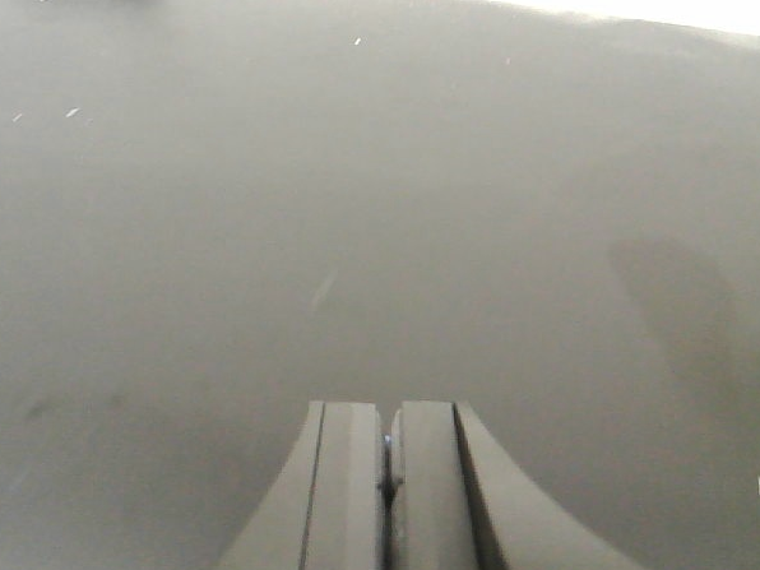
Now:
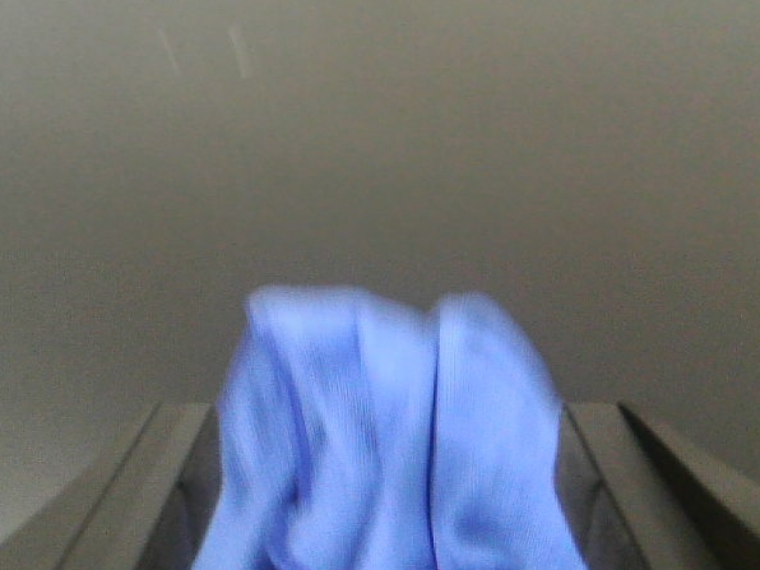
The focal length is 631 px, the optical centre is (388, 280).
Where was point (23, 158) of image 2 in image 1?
out of view
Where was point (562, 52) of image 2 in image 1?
[275, 68]
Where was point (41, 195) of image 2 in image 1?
out of view
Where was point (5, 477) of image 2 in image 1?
out of view
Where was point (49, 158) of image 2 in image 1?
out of view
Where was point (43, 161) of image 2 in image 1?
out of view
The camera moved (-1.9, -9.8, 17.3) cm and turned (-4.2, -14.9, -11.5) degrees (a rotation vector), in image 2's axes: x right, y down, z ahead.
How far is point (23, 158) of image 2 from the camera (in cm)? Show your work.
Match in image 1: out of view, so can't triangulate
Estimated depth ≈ 38.1 cm
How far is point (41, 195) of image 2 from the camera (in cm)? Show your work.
Match in image 1: out of view, so can't triangulate
Estimated depth ≈ 36.2 cm
